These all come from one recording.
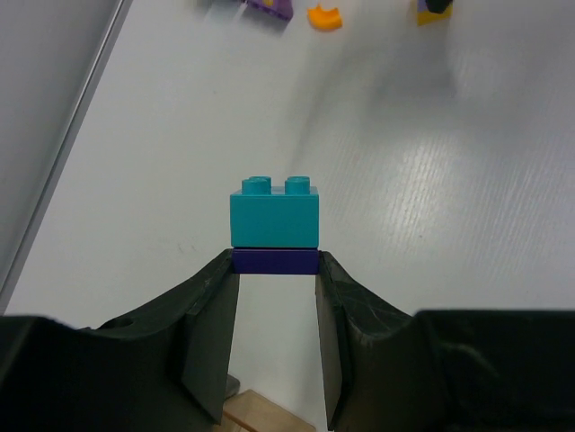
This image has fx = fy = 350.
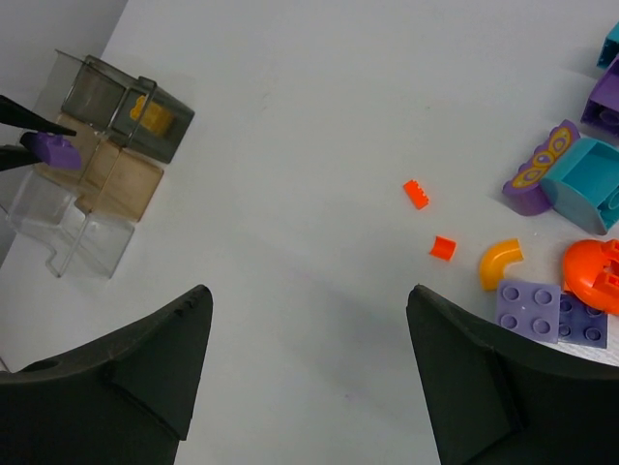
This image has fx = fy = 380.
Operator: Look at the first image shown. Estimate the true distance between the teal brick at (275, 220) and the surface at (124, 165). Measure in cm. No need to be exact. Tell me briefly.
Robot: About 37 cm apart.
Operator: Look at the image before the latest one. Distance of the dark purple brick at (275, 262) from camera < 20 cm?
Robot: Yes.
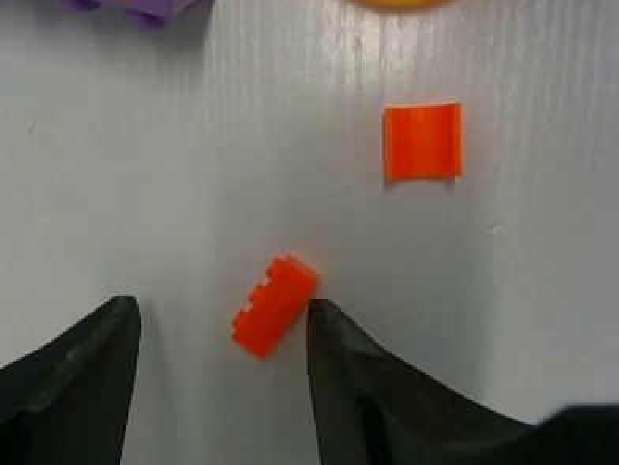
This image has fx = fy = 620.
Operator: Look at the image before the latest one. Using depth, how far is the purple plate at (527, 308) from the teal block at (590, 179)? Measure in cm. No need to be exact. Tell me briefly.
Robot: That's roughly 9 cm.
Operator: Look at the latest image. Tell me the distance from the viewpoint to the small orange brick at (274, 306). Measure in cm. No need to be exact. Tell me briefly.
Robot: 15 cm, roughly.
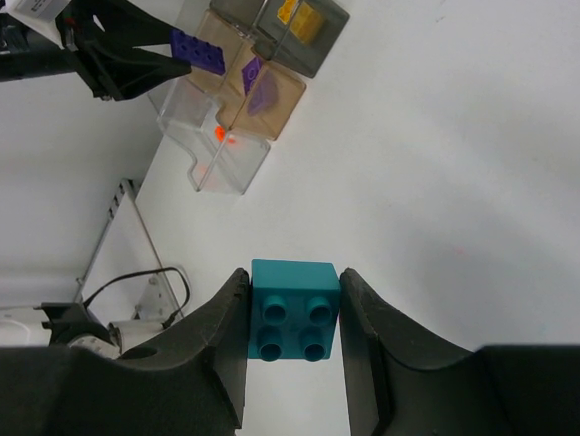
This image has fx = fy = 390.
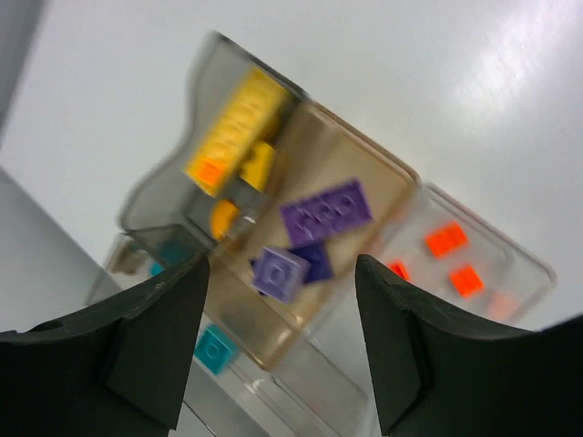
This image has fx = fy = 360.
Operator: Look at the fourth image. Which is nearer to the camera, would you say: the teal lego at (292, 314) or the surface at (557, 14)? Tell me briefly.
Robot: The teal lego at (292, 314), it seems.
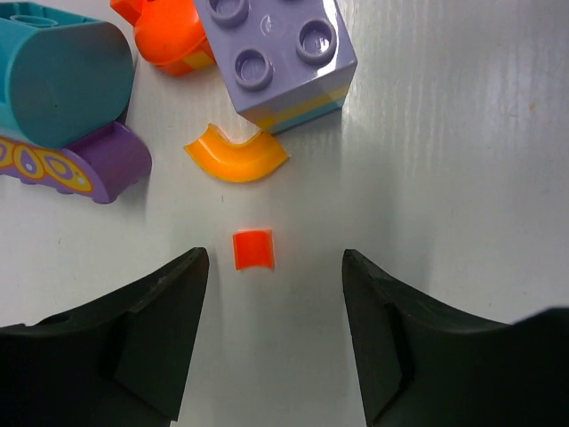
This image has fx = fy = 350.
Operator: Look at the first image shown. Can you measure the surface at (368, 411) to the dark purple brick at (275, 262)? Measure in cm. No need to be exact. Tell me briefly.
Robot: 7 cm
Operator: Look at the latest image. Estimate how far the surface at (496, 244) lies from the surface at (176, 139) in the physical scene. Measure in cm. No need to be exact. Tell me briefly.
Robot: Looks like 15 cm.
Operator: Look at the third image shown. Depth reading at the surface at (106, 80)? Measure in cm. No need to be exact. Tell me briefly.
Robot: I'd estimate 15 cm.
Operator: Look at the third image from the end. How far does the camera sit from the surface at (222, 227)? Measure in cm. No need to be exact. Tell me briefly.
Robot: About 51 cm.
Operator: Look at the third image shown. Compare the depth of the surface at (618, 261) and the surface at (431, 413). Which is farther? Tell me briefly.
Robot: the surface at (618, 261)
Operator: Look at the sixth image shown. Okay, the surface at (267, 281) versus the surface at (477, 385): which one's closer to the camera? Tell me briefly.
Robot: the surface at (477, 385)
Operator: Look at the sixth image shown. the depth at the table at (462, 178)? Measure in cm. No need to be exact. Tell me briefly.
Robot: 14 cm or so.
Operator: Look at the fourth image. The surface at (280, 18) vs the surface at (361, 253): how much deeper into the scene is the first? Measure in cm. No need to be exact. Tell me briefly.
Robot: It's 8 cm deeper.
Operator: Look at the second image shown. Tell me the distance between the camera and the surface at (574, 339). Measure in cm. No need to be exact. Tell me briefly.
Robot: Maybe 24 cm.
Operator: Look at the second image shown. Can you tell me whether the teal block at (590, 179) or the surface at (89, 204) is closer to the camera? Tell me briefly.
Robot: The teal block at (590, 179), by the look of it.
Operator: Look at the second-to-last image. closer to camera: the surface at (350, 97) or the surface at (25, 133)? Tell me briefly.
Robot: The surface at (350, 97) is closer to the camera.
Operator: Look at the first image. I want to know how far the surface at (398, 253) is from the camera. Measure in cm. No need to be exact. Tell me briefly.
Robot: Somewhere near 31 cm.
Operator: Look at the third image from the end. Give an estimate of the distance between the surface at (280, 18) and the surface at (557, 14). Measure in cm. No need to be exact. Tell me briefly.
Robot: I'd say 27 cm.
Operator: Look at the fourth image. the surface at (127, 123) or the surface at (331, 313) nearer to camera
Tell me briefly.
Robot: The surface at (331, 313), by the look of it.
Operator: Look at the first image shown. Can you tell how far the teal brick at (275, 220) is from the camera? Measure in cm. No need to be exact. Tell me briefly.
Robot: Estimated at 12 cm.
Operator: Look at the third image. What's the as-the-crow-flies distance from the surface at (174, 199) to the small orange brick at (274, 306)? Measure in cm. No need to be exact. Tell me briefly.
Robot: ~4 cm
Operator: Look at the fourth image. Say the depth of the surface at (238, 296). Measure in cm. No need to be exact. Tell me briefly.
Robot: I'd say 11 cm.
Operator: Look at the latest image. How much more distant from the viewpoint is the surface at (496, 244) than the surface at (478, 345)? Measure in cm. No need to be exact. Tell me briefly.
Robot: 10 cm, approximately.
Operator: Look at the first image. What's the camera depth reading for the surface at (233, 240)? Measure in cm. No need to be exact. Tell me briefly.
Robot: Looks like 13 cm.
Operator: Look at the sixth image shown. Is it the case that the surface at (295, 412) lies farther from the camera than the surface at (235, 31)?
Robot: Yes.
